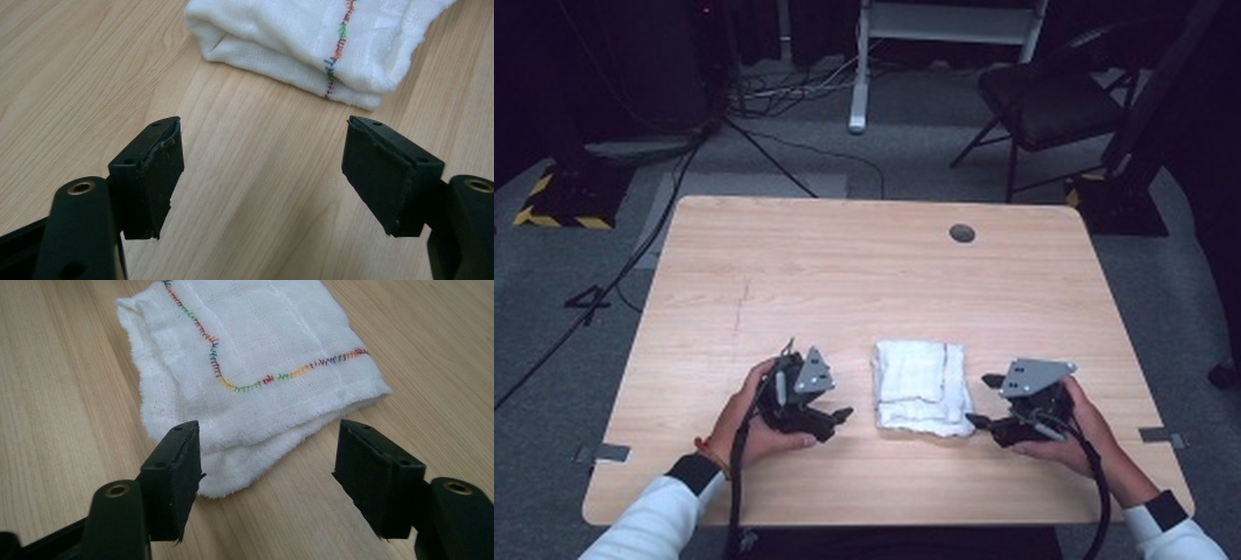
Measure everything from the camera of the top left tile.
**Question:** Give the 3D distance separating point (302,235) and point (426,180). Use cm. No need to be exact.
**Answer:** 7 centimeters

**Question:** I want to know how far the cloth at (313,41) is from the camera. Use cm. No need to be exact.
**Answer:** 14 centimeters

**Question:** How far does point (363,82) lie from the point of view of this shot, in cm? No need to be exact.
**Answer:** 13 centimeters

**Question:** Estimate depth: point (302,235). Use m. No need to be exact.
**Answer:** 0.12 meters

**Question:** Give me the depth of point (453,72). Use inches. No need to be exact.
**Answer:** 6 inches

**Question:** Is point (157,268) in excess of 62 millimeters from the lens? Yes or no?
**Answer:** yes

